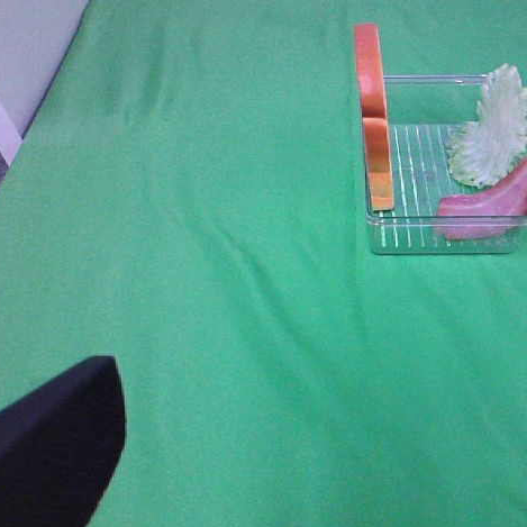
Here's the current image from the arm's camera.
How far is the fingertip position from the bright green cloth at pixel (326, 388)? 273 millimetres
